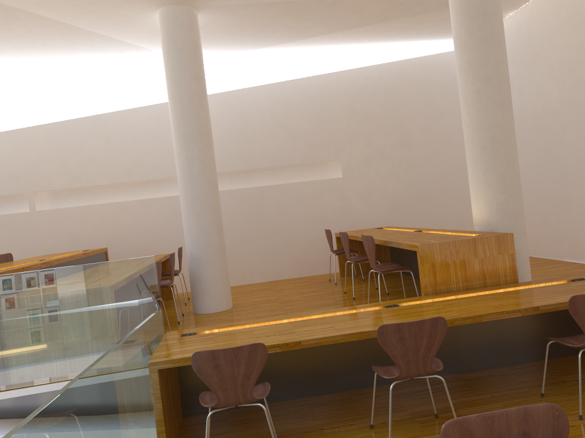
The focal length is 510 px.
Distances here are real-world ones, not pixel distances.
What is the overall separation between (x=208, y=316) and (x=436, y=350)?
2.98 metres

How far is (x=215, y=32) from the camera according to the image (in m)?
6.16

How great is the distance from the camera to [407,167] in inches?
297

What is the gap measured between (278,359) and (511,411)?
230 centimetres

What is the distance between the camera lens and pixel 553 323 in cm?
385

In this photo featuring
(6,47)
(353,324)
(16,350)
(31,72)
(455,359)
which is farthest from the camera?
(31,72)

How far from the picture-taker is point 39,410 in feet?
5.65

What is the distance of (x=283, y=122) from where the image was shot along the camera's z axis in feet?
24.1

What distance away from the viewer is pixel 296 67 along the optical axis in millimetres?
7481

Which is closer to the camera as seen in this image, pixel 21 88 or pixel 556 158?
pixel 556 158

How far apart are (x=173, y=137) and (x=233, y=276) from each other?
8.38 ft

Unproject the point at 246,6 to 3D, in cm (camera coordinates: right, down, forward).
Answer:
(-50, -232, 552)

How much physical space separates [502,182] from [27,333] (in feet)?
12.6

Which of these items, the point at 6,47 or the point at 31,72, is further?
the point at 31,72

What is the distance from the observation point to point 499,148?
4308 mm

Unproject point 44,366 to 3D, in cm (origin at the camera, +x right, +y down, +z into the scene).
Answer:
(-167, 100, 342)

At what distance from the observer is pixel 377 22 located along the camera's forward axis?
6.34 m

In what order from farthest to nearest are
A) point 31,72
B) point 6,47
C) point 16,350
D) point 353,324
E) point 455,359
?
point 31,72 → point 6,47 → point 455,359 → point 16,350 → point 353,324

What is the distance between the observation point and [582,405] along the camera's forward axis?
301 centimetres

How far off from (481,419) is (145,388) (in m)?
2.09

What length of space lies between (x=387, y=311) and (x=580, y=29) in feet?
13.5

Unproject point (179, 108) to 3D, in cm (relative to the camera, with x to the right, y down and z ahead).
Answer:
(-119, -116, 533)

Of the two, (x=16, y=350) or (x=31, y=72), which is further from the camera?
(x=31, y=72)
